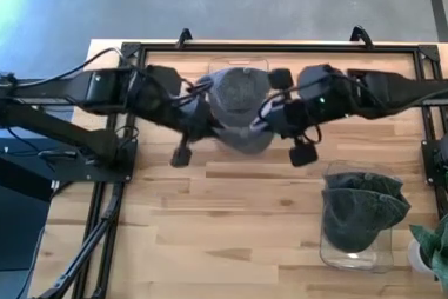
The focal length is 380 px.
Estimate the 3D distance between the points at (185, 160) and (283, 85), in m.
0.225
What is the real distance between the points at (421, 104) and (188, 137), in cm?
42.1
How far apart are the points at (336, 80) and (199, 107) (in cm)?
24.2
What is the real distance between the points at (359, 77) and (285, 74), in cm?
13.9
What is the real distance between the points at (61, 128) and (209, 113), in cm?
35.9
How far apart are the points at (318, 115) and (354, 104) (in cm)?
7.8
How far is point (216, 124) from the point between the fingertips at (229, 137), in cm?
4.2
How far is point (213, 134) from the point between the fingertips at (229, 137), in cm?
4.3
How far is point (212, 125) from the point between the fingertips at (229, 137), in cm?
4.8
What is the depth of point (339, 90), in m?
0.601
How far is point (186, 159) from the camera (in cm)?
67.4
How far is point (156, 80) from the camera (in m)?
0.605
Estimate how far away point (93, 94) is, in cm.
62.2
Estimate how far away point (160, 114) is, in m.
0.676
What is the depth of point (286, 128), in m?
0.634
